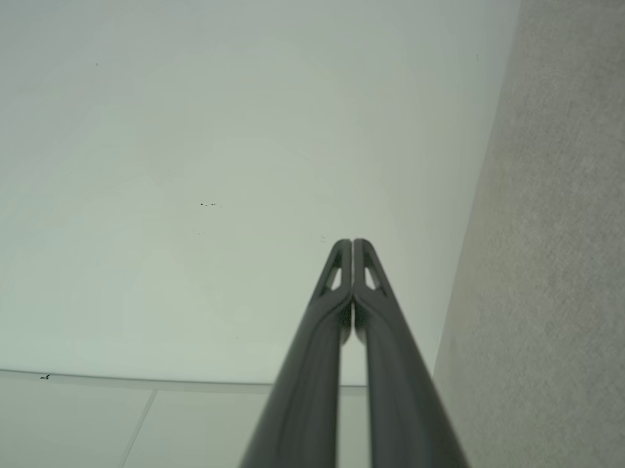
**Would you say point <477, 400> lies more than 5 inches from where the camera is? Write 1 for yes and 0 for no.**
1

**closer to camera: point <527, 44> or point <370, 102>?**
point <527, 44>

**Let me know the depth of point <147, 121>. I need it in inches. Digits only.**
19

